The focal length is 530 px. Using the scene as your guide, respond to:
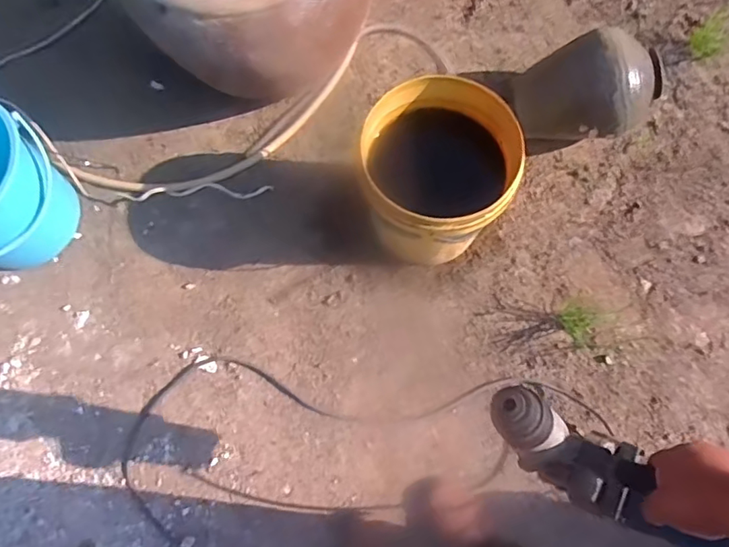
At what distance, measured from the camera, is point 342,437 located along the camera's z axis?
45.66 inches

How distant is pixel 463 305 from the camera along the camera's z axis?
3.999ft

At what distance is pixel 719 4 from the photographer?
137.6 cm

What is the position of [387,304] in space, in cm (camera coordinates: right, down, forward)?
(5.3, 7.0, 121.7)

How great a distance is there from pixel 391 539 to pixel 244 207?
2.716 feet

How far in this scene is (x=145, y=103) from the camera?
138.6 centimetres

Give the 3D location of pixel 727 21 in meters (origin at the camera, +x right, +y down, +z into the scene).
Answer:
(0.914, -0.634, 1.344)

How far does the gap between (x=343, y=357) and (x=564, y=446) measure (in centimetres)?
67.6

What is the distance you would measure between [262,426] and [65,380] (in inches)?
18.13

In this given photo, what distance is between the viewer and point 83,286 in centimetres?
125.8

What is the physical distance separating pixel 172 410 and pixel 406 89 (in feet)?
2.76

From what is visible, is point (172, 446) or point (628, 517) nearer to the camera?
point (628, 517)

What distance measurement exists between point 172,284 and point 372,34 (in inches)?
32.56

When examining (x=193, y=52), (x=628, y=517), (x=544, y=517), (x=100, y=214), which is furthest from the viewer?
(x=100, y=214)

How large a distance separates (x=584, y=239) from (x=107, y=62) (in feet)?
4.05

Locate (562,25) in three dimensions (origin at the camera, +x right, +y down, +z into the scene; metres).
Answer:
(0.507, -0.632, 1.362)

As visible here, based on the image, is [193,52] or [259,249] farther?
[259,249]

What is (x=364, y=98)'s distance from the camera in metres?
1.35

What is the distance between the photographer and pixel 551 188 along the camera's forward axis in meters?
1.28

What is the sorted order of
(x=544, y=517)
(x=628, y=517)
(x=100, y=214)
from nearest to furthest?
(x=628, y=517) < (x=544, y=517) < (x=100, y=214)

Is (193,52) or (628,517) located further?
(193,52)

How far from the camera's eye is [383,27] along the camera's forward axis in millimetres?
1413

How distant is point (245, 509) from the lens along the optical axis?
3.712 ft
